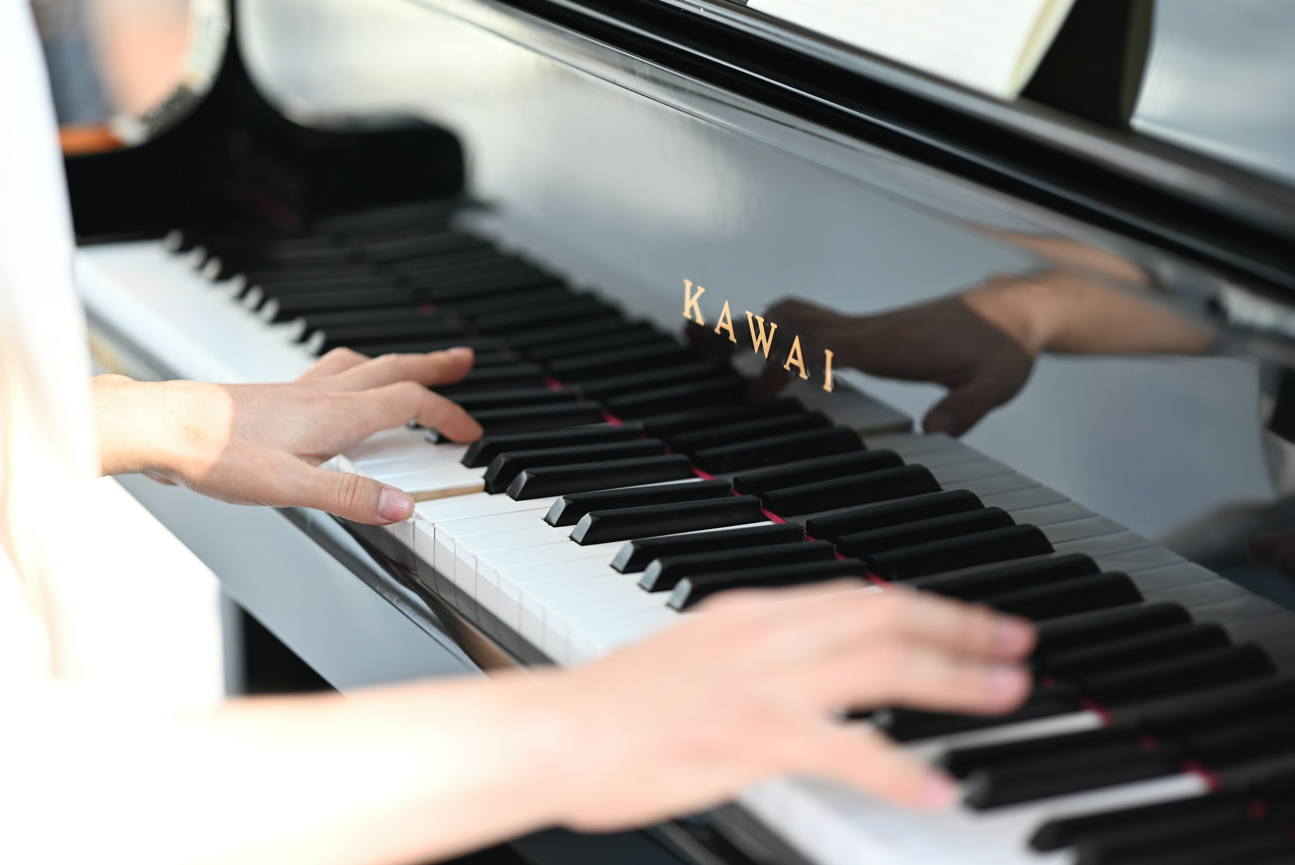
Taking depth into account, the spot at pixel x=917, y=372 and the black piano key at x=1141, y=817 are 228 millimetres apart.
The distance from the camera to the spot at pixel x=817, y=352 is 945 millimetres.
In this photo, of the spot at pixel x=656, y=261 and the spot at pixel x=1126, y=410, the one closer to the camera is the spot at pixel x=1126, y=410.
From where the picture was taken, the black piano key at x=1141, y=817 is about 751 millimetres away.
From the lens, the spot at pixel x=917, y=372 is about 895 millimetres away.
